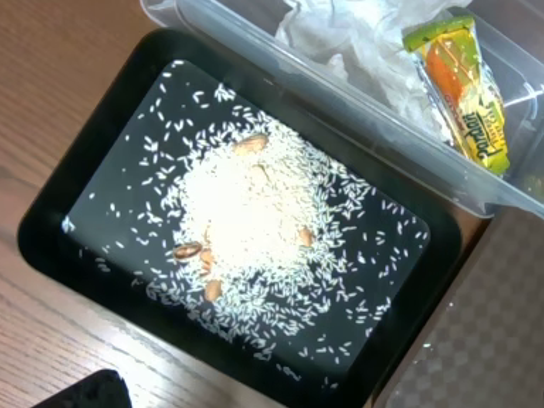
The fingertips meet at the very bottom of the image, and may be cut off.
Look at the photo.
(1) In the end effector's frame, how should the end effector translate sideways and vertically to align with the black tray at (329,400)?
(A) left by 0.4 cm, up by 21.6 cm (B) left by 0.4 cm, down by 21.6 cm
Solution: B
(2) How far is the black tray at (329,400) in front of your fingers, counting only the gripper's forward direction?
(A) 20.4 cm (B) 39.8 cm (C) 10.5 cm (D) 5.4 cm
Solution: A
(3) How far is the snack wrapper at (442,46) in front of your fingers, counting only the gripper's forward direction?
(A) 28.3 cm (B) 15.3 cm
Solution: A
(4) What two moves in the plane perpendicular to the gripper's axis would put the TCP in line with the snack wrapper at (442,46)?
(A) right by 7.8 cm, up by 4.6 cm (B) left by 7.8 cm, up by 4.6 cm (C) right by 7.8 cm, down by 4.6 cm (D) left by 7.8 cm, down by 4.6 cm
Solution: A
